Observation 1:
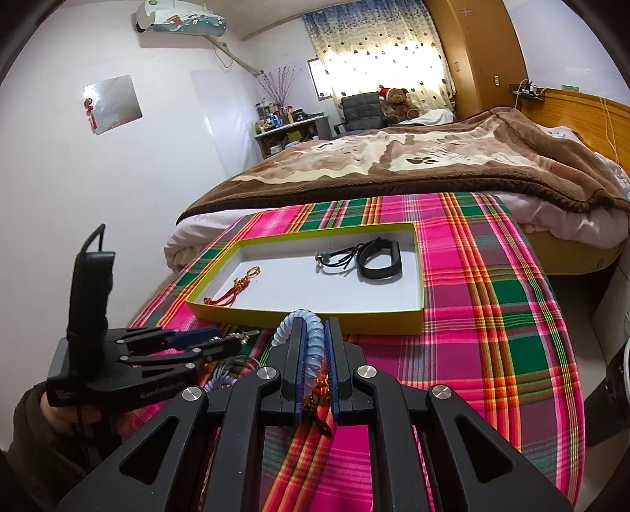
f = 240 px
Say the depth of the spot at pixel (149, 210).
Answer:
1.30 meters
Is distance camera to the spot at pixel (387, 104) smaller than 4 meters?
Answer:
yes
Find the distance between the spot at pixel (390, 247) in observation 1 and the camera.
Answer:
0.30 meters
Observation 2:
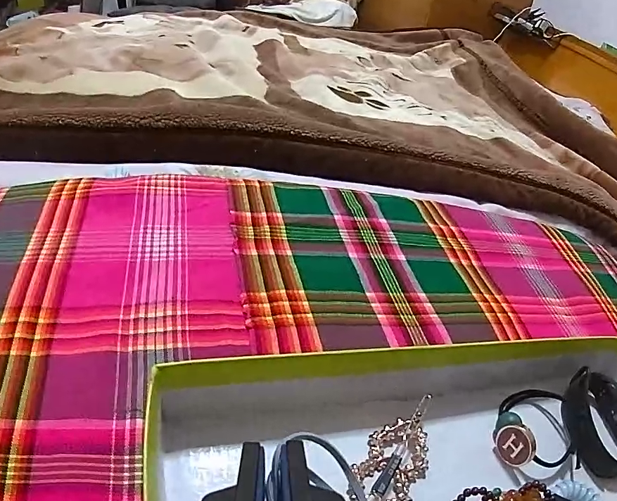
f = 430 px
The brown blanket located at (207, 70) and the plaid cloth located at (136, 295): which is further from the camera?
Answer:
the brown blanket
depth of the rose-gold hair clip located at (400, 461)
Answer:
0.15 meters
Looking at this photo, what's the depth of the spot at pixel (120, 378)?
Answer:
0.16 meters
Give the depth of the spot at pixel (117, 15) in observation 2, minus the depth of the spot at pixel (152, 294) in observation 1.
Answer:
0.30 meters
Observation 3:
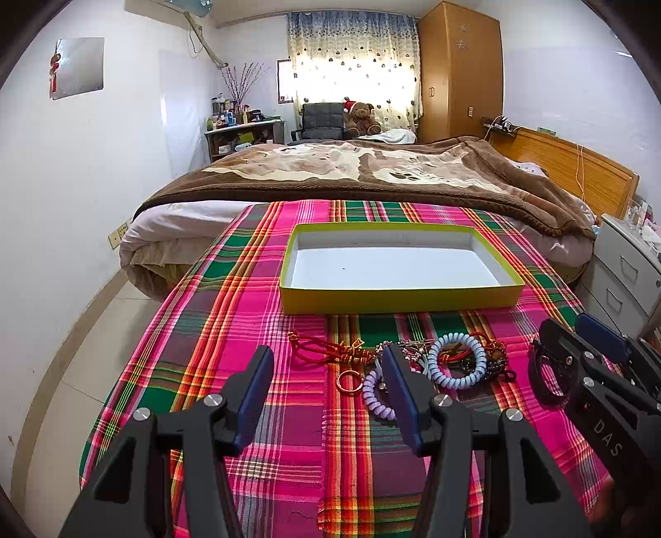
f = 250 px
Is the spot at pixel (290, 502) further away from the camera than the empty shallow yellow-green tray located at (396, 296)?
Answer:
no
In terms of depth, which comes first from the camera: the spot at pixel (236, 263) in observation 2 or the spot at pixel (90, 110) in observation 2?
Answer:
the spot at pixel (236, 263) in observation 2
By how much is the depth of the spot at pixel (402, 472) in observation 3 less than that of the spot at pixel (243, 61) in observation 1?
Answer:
1.83 meters
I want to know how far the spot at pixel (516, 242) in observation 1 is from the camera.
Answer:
0.24 meters
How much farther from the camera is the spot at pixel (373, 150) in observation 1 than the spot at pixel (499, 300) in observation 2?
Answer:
0.82 meters
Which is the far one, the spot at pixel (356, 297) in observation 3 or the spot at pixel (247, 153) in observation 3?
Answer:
the spot at pixel (247, 153) in observation 3
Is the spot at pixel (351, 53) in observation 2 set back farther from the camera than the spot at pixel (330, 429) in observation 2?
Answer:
yes
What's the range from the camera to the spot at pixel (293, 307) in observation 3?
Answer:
0.24 meters
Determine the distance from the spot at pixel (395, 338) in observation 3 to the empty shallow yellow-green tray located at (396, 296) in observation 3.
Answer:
0.04 meters
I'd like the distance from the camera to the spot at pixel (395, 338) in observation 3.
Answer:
0.23 meters
